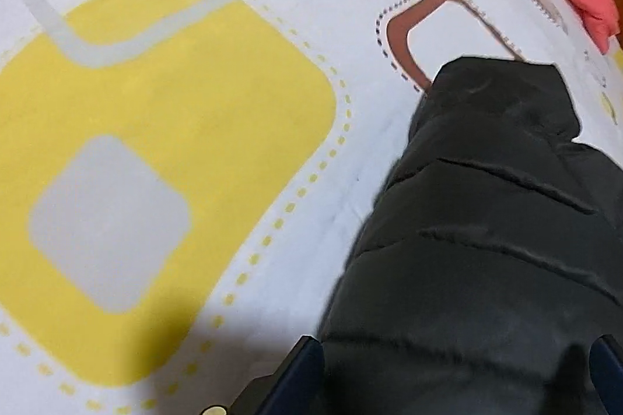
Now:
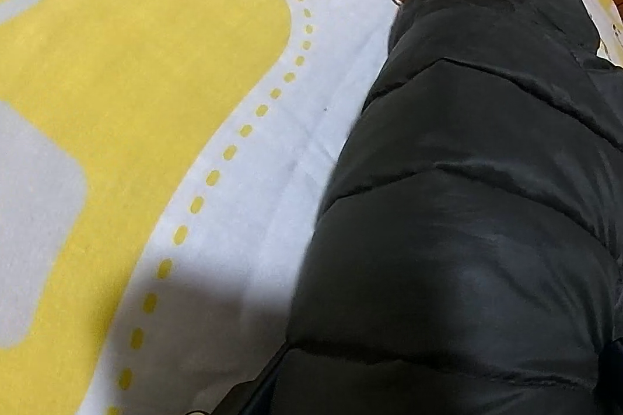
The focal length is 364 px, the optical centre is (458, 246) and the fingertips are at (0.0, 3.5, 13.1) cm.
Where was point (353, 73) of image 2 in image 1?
[379, 150]
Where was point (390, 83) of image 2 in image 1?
[406, 172]
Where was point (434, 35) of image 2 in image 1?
[440, 134]
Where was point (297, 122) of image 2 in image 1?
[337, 187]
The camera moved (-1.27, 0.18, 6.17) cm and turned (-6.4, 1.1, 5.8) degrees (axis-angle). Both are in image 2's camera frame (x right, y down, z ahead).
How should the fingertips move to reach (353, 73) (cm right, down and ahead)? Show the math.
Match in image 1: (379, 150)
Lens distortion: too large to triangulate
Estimated depth ≈ 14.9 cm
Right of the camera ≈ -4.8 cm
Down from the camera ≈ -8.0 cm
Offset = (right, down, depth) - fingertips = (-4.8, -8.0, 14.9) - (0.0, 3.5, 13.1) = (-4.8, -11.5, 1.8) cm
Between the fingers? no
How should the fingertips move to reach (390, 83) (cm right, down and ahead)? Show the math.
Match in image 1: (406, 172)
Lens distortion: too large to triangulate
Estimated depth ≈ 12.9 cm
Right of the camera ≈ -2.6 cm
Down from the camera ≈ -6.3 cm
Offset = (right, down, depth) - fingertips = (-2.6, -6.3, 12.9) - (0.0, 3.5, 13.1) = (-2.6, -9.8, -0.2) cm
Between the fingers? no
